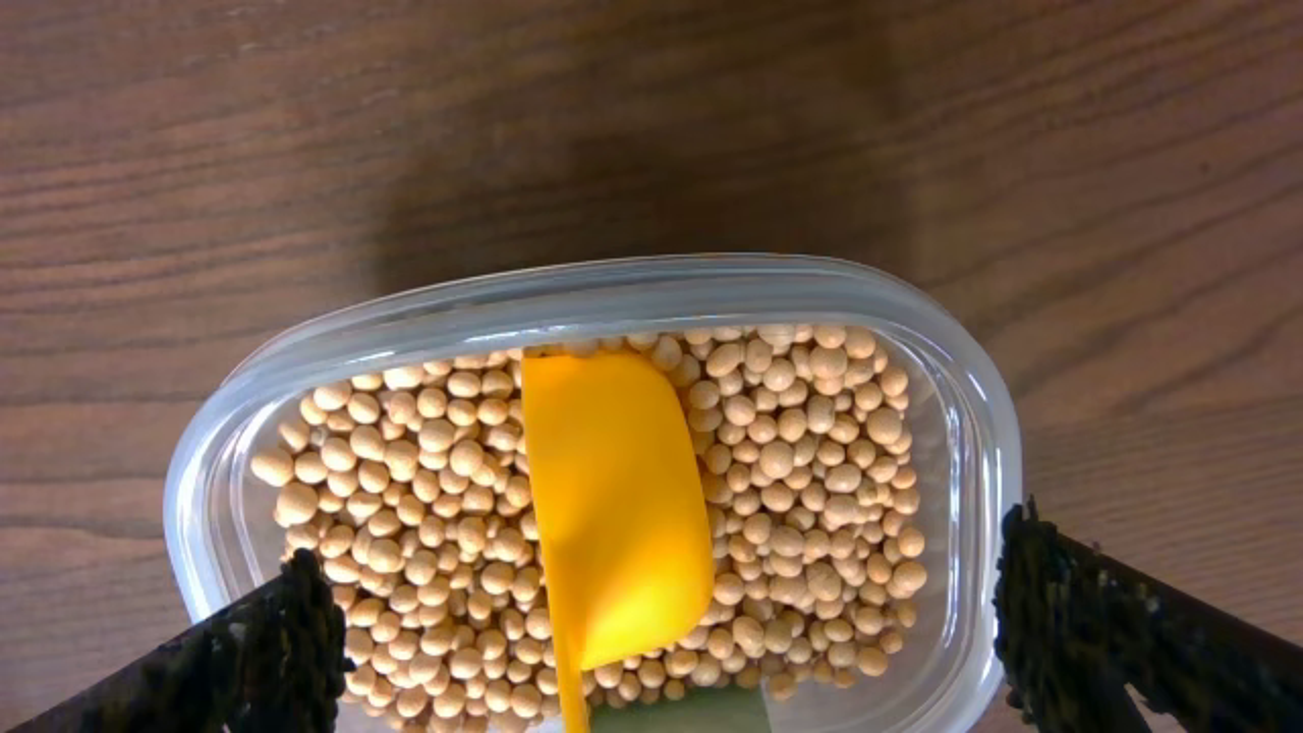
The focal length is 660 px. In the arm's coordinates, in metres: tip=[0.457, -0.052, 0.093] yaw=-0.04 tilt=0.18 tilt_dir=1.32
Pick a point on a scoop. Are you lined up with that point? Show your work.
Scoop: pixel (613, 461)
Where the gripper would land: (638, 492)
Gap right in the image ≈ -0.005 m
Gap up in the image ≈ 0.006 m
Image right, in the arm's axes = (cos(yaw), sin(yaw)) = (cos(-0.04), sin(-0.04)) = (0.999, -0.040)
Image up, in the arm's axes = (-sin(yaw), cos(yaw)) = (0.040, 0.999)
Move = gap right × image right + gap up × image up = -0.005 × (0.999, -0.040) + 0.006 × (0.040, 0.999) = (-0.005, 0.006) m
Target = tip + move = (0.457, -0.052) + (-0.005, 0.006) = (0.452, -0.046) m
Distance to move = √((-0.005)² + 0.006²) = 0.008 m
Lined up (within 0.02 m)? 0.008 < 0.02, so yes
